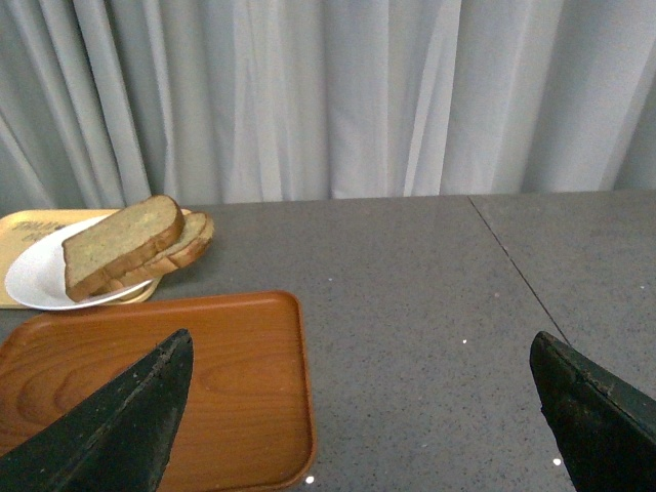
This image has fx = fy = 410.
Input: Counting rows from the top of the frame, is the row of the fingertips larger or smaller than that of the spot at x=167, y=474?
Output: smaller
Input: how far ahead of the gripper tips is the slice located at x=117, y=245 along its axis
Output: ~326 mm
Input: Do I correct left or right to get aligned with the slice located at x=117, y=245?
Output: left
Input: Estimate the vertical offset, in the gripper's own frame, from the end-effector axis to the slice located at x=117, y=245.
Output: 156 mm down
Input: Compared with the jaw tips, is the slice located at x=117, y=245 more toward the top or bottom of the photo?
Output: top
